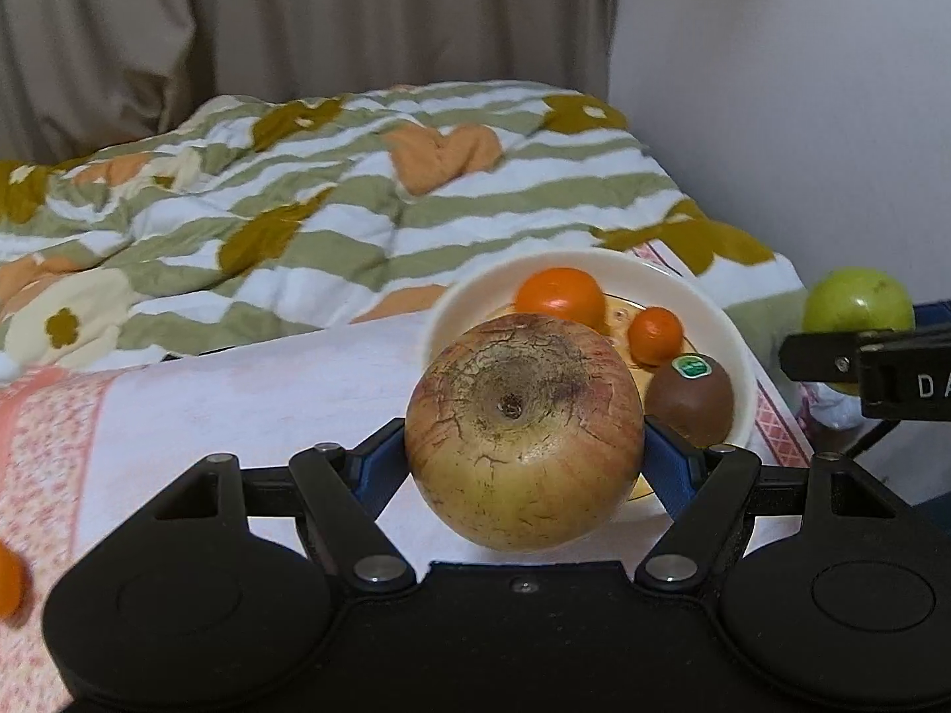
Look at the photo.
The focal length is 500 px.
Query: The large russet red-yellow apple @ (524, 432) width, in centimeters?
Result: Probably around 6.3 centimeters.
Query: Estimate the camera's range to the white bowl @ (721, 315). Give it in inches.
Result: Depth: 12.1 inches.
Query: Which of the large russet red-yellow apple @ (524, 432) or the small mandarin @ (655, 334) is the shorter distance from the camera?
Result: The large russet red-yellow apple is the nearer one.
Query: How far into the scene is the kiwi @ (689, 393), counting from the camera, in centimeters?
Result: The depth is 25.0 centimeters.
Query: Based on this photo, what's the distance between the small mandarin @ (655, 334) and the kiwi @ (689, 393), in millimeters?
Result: It's about 55 millimeters.
